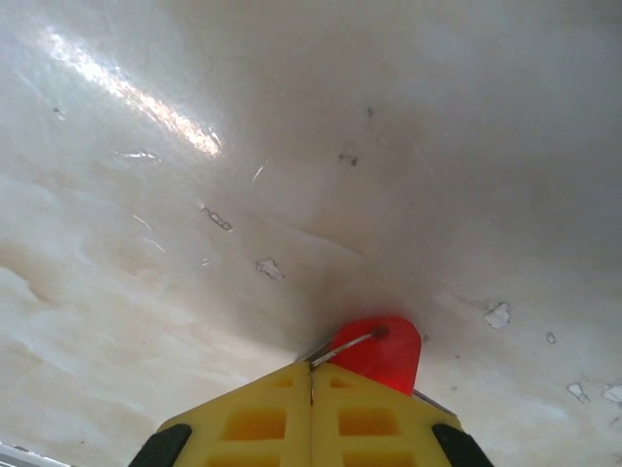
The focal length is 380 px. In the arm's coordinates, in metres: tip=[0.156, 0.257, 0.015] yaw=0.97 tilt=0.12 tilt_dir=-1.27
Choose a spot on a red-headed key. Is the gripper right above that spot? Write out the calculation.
Red-headed key: at (379, 353)
Going straight down, the gripper lands at: (315, 355)
Gap right in the image: about 0.015 m
Gap up in the image: about 0.009 m
Image right, in the arm's axes = (cos(yaw), sin(yaw)) = (cos(0.97), sin(0.97)) = (0.565, 0.825)
Image up, in the arm's axes = (-sin(yaw), cos(yaw)) = (-0.825, 0.565)
Move = gap right * image right + gap up * image up = 0.015 * (0.565, 0.825) + 0.009 * (-0.825, 0.565) = (0.001, 0.017) m
Target = tip + move = (0.156, 0.257) + (0.001, 0.017) = (0.157, 0.274) m
Length of the move = sqrt(0.001^2 + 0.017^2) = 0.017 m
Lined up (within 0.02 m)? 0.017 < 0.02, so yes
